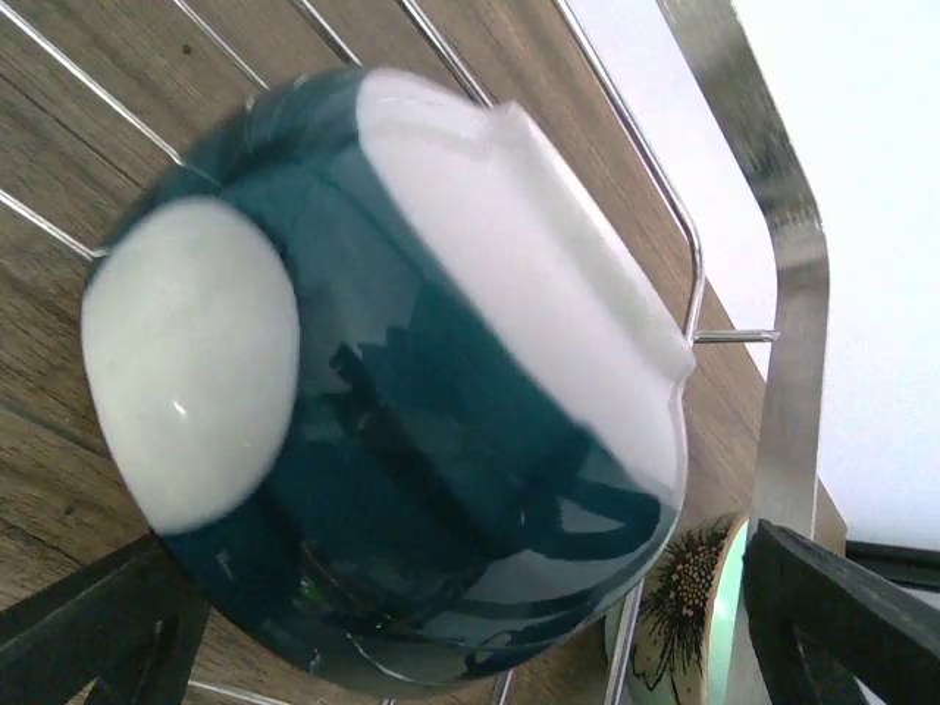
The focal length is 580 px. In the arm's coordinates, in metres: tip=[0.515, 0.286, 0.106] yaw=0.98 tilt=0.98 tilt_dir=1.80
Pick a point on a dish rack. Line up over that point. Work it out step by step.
Dish rack: at (710, 35)
Spot straight below the gripper: (254, 526)
Gap right in the picture ≈ 0.048 m
Gap up in the picture ≈ 0.114 m
Picture right, in the arm's axes = (cos(yaw), sin(yaw)) = (cos(0.98), sin(0.98)) = (0.557, 0.830)
Picture up, in the arm's axes = (-sin(yaw), cos(yaw)) = (-0.830, 0.557)
Move = gap right × picture right + gap up × picture up = 0.048 × (0.557, 0.830) + 0.114 × (-0.830, 0.557) = (-0.068, 0.103) m
Target = tip + move = (0.515, 0.286) + (-0.068, 0.103) = (0.447, 0.389) m
Distance to move = √((-0.068)² + 0.103²) = 0.123 m
Lined up before moving (within 0.02 m)? 0.123 ≥ 0.02, so no
